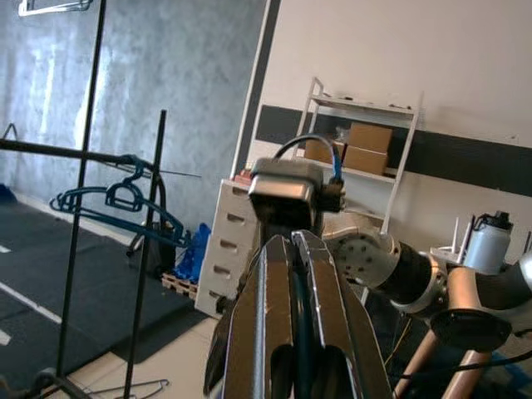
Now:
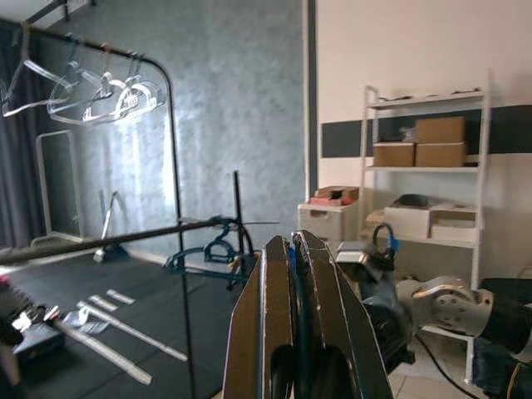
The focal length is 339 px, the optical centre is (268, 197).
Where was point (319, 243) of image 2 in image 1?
on the gripper
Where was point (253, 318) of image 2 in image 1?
on the gripper
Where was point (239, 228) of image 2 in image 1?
[154, 175]
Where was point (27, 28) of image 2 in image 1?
out of view
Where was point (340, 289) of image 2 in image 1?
on the gripper
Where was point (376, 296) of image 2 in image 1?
hidden
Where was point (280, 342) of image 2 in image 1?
on the gripper
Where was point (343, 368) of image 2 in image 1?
on the gripper
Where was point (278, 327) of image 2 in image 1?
on the gripper
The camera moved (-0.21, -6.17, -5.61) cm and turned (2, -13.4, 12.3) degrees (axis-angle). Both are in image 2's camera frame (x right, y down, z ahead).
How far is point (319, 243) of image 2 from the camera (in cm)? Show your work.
In image 1: it moves with the camera, so can't triangulate
Depth ≈ 9.5 cm
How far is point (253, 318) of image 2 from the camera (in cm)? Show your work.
In image 1: it moves with the camera, so can't triangulate
Depth ≈ 7.0 cm
